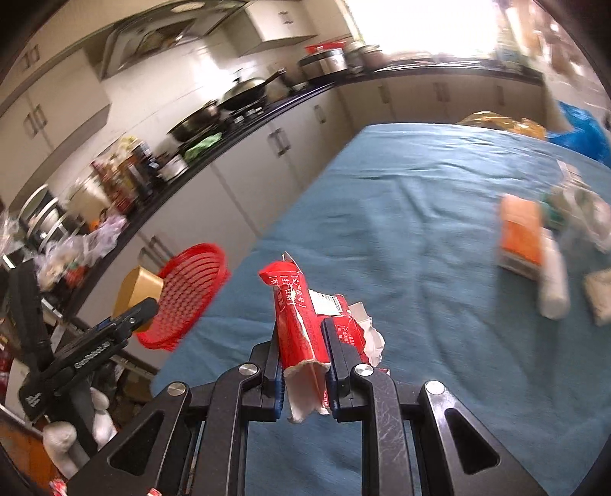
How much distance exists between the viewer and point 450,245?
0.207 m

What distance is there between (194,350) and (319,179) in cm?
33.0

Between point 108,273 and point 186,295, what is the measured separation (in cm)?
45.3

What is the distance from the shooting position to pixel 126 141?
67.7cm

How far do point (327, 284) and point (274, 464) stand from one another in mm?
179

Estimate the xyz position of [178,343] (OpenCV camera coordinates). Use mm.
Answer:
(-156, 102, 258)

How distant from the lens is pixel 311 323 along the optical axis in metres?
0.099

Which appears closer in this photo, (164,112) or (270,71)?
(164,112)

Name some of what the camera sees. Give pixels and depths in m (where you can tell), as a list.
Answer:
- gold container (136, 286)
- red basket (187, 293): 0.439 m
- yellow bag (496, 119)
- blue bag (584, 134)
- crumpled red carton (294, 304): 0.107 m
- orange box (521, 232)

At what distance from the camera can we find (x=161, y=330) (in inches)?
14.24

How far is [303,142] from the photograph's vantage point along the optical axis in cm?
118.6

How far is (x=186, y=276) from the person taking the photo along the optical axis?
42.9 centimetres

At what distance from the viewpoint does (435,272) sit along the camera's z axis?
0.641 ft

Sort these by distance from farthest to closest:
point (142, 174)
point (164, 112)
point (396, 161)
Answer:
point (164, 112), point (142, 174), point (396, 161)

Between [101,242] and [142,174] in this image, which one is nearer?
[101,242]

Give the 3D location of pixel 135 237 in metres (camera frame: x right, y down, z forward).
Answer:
(-0.572, -0.091, 0.663)

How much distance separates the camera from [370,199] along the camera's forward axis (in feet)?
0.998

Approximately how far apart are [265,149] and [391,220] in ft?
3.066
